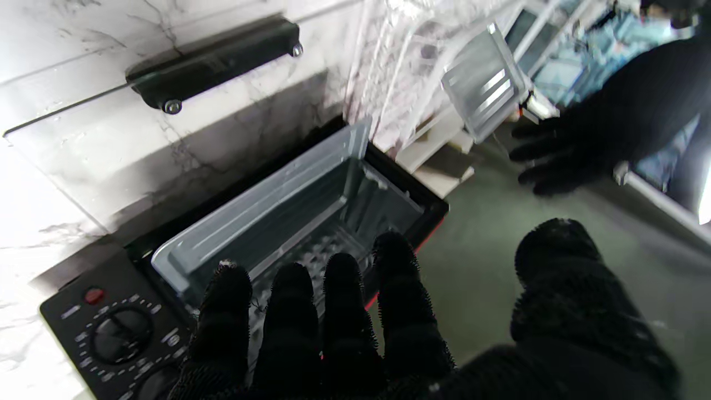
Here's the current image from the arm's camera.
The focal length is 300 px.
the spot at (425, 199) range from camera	33.6 cm
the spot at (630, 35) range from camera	252.9 cm
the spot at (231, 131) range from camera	28.0 cm
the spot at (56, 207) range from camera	20.3 cm
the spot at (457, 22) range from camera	50.2 cm
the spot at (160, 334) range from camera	22.5 cm
